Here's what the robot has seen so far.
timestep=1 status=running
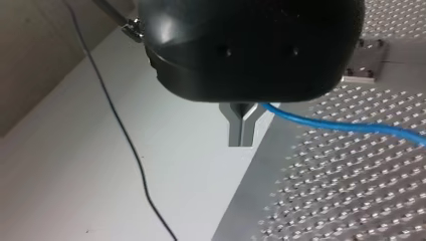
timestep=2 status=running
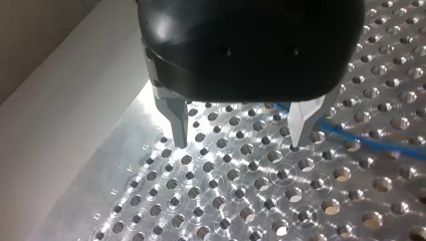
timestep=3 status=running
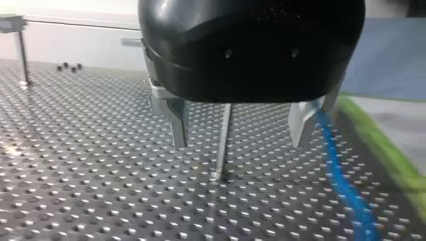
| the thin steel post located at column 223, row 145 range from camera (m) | 0.30 |
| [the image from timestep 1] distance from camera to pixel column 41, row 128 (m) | 1.99 |
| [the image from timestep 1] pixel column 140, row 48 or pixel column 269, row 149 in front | pixel column 269, row 149 |
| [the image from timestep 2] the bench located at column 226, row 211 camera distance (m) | 0.18 |
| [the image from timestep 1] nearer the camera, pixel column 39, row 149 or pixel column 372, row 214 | pixel column 372, row 214 |
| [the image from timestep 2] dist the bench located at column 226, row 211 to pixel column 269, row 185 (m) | 0.03 |
